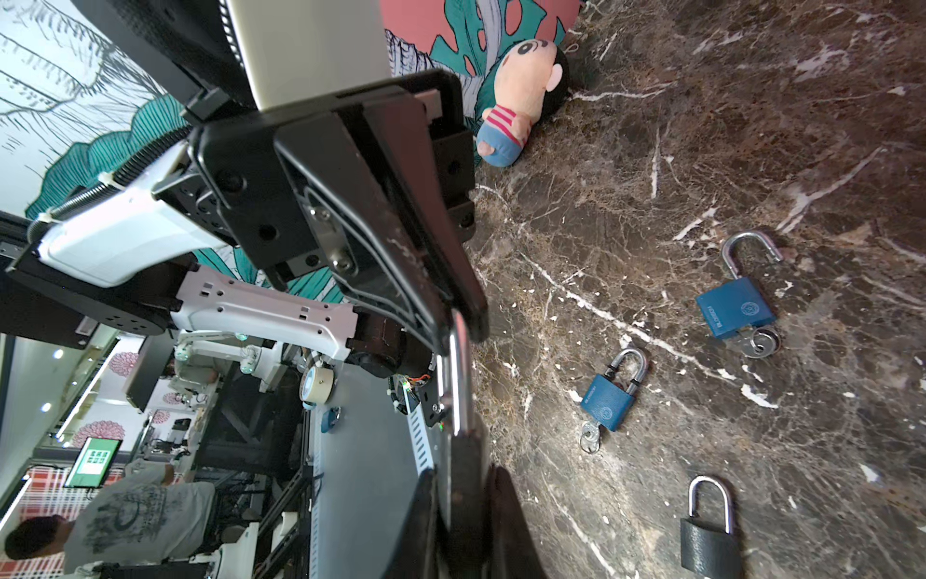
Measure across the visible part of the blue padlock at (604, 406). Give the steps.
Actual size ≈ 9.9 cm
Edge pixels: (580, 444), (640, 350)
Size in pixels = √((640 − 580)² + (444 − 350)²) = 112 px
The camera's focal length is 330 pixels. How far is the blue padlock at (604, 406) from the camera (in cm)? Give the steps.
Distance = focal length × actual size ÷ size in pixels = 330 × 9.9 ÷ 112 = 29.2 cm
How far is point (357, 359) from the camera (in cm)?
44.3
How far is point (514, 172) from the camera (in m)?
0.54
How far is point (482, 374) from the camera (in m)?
0.45
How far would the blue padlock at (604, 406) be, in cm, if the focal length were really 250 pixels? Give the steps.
Distance = focal length × actual size ÷ size in pixels = 250 × 9.9 ÷ 112 = 22.1 cm
